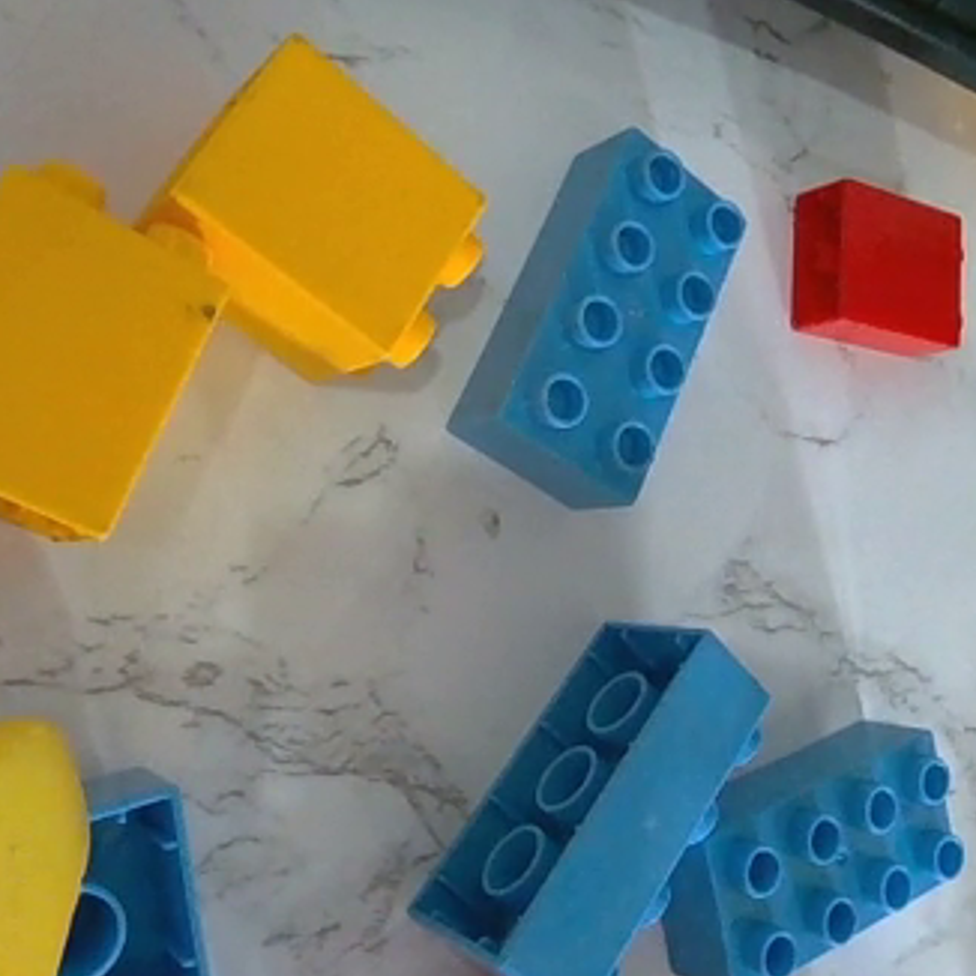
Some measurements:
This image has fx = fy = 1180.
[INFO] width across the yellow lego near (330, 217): 4.2 cm
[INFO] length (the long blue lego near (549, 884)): 6.3 cm
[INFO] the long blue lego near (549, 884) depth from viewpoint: 17.8 cm
